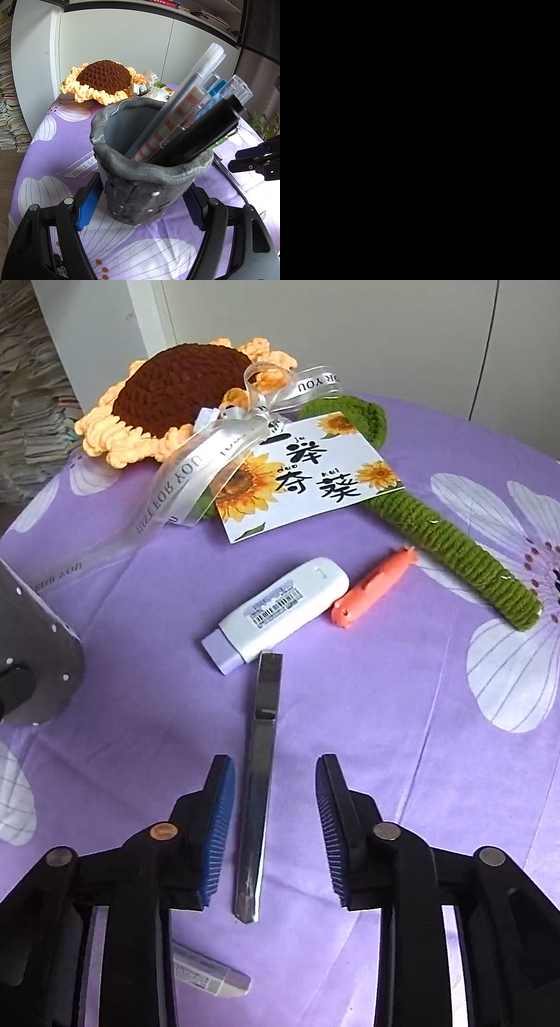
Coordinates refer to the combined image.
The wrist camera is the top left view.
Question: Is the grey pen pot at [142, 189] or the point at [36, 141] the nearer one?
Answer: the grey pen pot at [142, 189]

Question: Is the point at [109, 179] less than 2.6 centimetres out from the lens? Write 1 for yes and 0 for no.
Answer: 0

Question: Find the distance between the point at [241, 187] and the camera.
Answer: approx. 15.7 centimetres

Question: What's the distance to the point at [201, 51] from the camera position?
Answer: approx. 55.3 centimetres

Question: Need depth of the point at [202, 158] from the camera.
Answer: approx. 5.9 centimetres

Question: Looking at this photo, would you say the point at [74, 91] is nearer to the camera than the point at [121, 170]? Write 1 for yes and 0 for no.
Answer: 0

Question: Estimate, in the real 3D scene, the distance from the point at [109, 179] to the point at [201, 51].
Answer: approx. 78.9 centimetres

